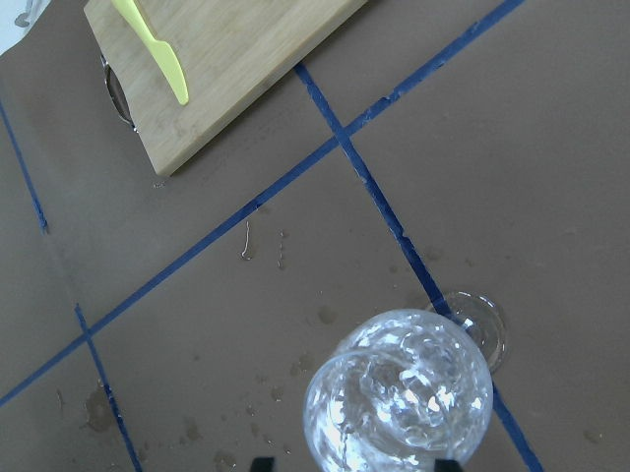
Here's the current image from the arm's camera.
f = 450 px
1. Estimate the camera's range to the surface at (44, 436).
60.0 centimetres.
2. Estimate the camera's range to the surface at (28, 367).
61.6 centimetres.
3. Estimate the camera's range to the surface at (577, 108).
31.9 centimetres.
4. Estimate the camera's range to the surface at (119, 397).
53.2 centimetres.
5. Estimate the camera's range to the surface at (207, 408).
47.3 centimetres.
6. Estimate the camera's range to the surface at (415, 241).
37.2 centimetres.
